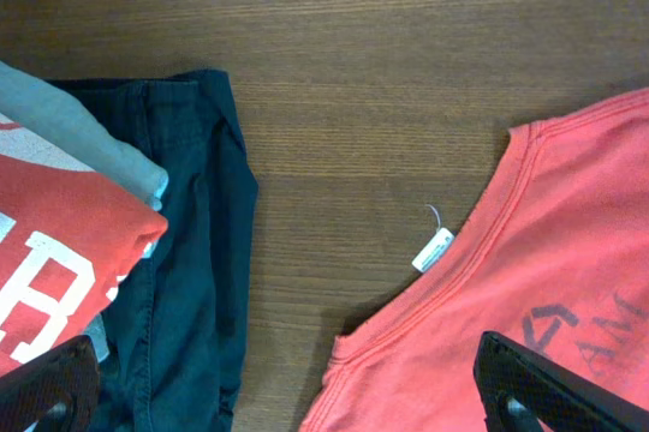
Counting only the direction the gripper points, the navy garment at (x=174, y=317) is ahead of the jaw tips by 111 millimeters.
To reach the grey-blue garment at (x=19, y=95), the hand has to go left.
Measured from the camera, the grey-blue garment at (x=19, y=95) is 209 millimeters away.
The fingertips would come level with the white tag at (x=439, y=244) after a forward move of 157 millimeters.
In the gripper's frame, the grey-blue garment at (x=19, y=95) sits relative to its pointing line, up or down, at 39 millimeters up.
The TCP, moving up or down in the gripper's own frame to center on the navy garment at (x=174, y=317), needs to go 84 millimeters down.
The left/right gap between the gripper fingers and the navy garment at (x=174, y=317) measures 68 millimeters to the left.
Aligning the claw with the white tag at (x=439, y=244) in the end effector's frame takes 101 millimeters to the right and 60 millimeters down.
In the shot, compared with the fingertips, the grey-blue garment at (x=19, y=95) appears higher.
